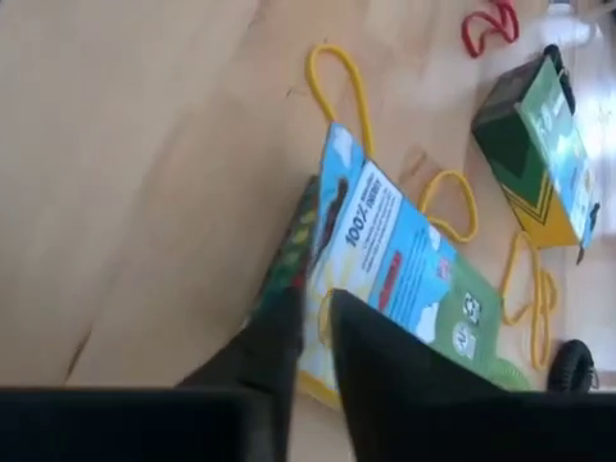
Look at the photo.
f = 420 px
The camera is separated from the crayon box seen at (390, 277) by 14 centimetres.
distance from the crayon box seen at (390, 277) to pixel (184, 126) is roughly 8 centimetres
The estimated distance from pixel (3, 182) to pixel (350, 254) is 9 centimetres.
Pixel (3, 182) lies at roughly 9 centimetres from the camera.
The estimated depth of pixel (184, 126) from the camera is 13 centimetres.
